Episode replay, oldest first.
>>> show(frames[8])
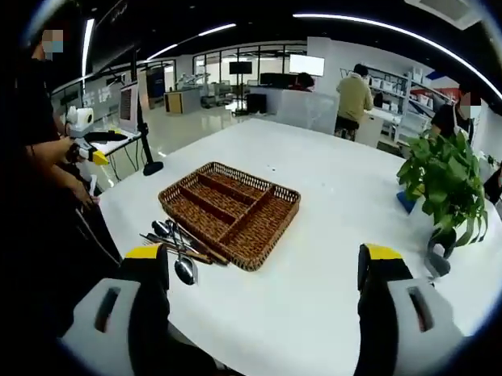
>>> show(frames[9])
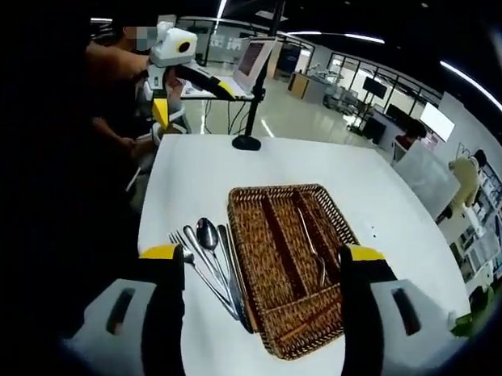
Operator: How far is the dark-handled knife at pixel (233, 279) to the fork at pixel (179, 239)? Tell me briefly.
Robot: I'd say 0.13 m.
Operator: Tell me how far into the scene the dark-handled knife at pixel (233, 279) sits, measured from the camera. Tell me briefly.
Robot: It's about 0.28 m away.
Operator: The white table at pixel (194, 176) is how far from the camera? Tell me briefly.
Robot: Around 0.44 m.
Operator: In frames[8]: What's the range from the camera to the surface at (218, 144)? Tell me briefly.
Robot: Estimated at 0.86 m.
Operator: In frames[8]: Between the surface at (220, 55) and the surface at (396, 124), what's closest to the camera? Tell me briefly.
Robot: The surface at (396, 124) is nearer the lens.
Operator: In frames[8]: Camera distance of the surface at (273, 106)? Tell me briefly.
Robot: The camera is 4.36 m from the surface at (273, 106).
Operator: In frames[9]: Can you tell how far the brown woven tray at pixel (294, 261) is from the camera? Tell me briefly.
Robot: Somewhere near 0.28 m.
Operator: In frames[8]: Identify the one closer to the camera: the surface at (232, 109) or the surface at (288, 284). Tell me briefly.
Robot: The surface at (288, 284) is closer.
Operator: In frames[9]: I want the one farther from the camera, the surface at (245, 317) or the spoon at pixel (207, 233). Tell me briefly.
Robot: The spoon at pixel (207, 233) lies farther out.
